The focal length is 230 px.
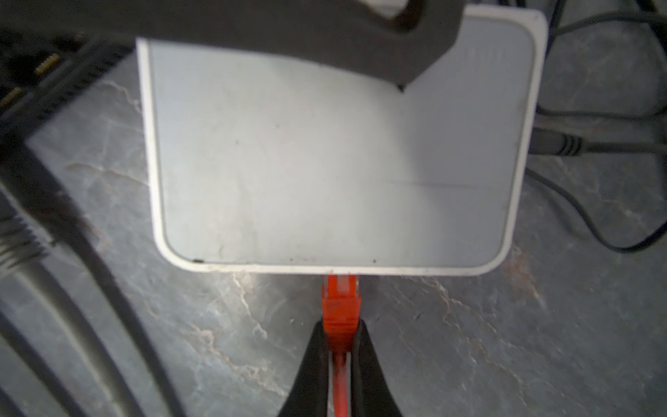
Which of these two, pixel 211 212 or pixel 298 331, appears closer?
pixel 211 212

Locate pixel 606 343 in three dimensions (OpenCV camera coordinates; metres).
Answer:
(0.125, 0.063, 0.109)

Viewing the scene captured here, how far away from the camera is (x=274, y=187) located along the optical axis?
0.065 m

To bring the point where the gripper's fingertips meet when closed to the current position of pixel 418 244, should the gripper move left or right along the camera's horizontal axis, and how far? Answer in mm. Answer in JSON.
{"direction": "right", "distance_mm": 26}

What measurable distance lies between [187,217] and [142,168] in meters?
0.034

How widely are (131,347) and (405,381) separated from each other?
0.114 meters

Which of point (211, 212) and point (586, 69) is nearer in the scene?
point (211, 212)

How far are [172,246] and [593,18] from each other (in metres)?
0.156

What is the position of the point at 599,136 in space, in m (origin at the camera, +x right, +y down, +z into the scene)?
(0.102, -0.023, 0.091)

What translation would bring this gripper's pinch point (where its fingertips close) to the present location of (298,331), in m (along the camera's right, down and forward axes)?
(-0.015, 0.000, 0.002)

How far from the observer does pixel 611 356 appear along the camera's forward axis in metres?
0.110

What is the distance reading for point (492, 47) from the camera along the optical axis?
6.3 centimetres

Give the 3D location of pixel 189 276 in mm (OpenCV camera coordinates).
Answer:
(-56, 27, 89)

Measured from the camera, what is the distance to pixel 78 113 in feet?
0.252

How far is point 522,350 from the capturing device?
0.347 feet

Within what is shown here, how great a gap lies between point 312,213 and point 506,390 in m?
0.125

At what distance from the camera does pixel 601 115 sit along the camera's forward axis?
8.9cm

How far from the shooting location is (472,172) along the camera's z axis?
68 mm

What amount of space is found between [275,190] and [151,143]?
3.4cm

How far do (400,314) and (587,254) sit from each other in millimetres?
83

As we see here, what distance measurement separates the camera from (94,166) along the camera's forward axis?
0.080 metres

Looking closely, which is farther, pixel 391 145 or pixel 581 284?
pixel 581 284

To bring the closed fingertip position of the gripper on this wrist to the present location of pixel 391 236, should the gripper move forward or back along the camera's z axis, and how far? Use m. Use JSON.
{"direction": "back", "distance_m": 0.025}

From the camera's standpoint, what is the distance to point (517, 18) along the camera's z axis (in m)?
0.062

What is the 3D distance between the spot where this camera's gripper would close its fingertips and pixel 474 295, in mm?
61
